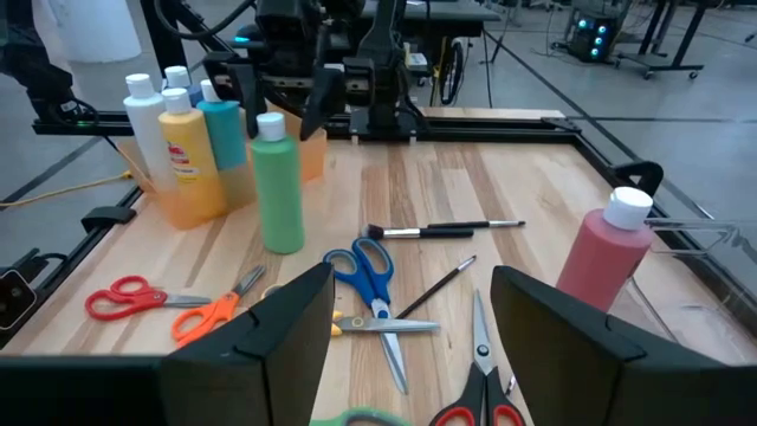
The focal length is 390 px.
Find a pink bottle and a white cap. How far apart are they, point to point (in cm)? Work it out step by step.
Pink bottle: at (613, 240), depth ≈ 28.5 cm
White cap: at (629, 206), depth ≈ 27.8 cm
Gap across the image ≈ 2.7 cm
Depth gap = 28.5 − 27.8 = 0.7 cm
Straight-line distance = √(gap across the image² + depth gap²) = √(2.7² + 0.7²) = 2.8 cm
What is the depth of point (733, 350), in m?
0.365
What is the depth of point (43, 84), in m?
0.667
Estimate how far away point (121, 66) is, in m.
3.512
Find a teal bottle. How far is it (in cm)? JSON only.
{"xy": [219, 110], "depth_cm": 47.1}
